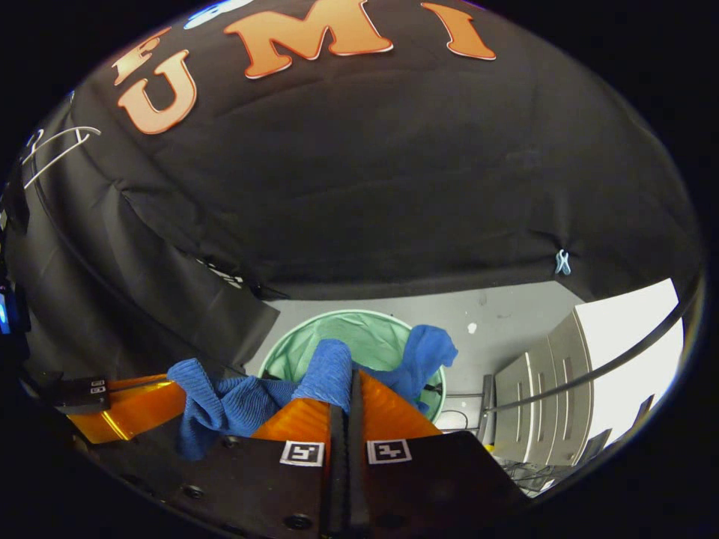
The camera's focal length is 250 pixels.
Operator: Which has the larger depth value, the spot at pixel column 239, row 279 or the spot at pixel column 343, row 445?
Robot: the spot at pixel column 239, row 279
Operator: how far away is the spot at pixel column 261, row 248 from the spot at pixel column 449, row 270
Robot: 802 mm
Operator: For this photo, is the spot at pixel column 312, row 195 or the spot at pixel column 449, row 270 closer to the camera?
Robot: the spot at pixel column 312, row 195
